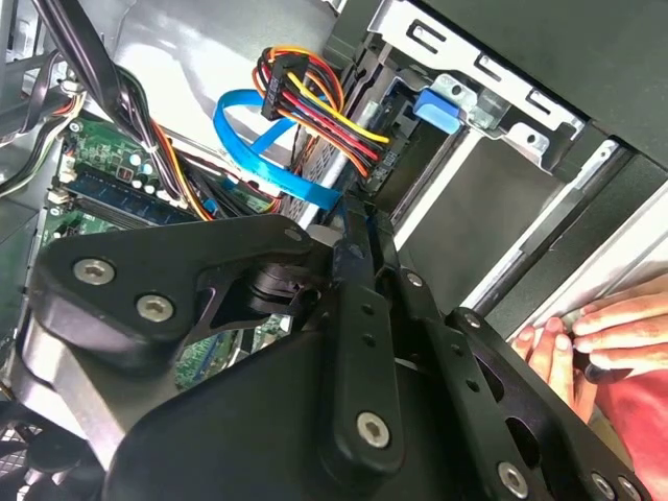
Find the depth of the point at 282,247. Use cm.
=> 10.9 centimetres
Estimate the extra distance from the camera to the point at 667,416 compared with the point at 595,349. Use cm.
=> 12.0 centimetres
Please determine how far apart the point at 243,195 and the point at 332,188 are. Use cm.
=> 14.7 centimetres
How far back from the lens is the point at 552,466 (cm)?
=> 8.8 centimetres
